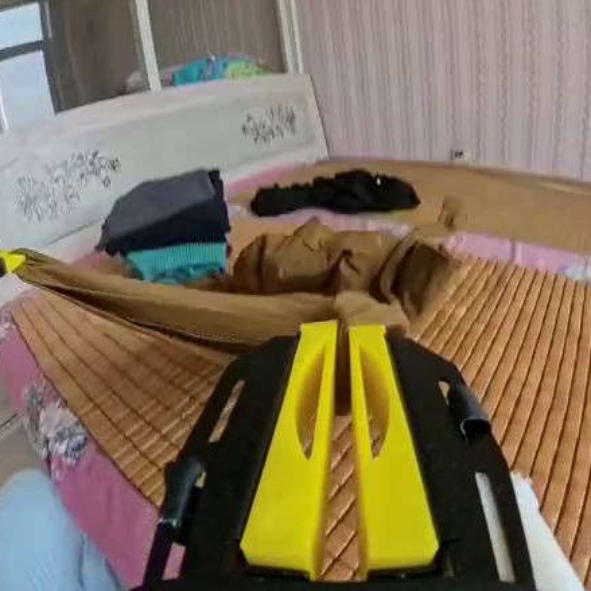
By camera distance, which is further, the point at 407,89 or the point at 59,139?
the point at 407,89

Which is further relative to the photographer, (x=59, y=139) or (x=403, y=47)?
(x=403, y=47)

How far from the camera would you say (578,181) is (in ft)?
4.243

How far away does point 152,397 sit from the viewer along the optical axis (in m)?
0.569

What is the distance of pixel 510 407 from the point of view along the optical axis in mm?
436

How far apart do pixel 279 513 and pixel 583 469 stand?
0.455 metres

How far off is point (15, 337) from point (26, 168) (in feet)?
1.961

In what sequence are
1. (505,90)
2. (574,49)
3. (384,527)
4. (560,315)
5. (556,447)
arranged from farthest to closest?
(505,90), (574,49), (560,315), (556,447), (384,527)

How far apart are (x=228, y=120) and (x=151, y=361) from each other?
1.331 metres

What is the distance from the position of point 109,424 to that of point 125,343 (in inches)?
8.81

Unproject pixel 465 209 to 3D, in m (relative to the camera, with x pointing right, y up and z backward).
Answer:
(0.533, 0.282, -1.112)

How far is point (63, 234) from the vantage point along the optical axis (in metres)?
1.219

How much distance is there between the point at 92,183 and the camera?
1.260m

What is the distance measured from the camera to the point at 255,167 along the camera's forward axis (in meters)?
1.768

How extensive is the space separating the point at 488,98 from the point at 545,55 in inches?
12.97

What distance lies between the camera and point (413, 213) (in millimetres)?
1126

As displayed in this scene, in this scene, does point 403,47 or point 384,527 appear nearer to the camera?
point 384,527

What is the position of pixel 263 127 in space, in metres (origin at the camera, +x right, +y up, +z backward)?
(-0.171, 0.822, -1.768)

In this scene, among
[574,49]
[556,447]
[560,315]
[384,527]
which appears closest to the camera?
[384,527]

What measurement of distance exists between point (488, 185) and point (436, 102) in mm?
564

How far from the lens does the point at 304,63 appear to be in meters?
1.923

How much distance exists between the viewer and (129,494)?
1.370ft

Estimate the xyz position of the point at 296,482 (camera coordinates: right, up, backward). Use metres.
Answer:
(0.000, -0.036, -0.068)
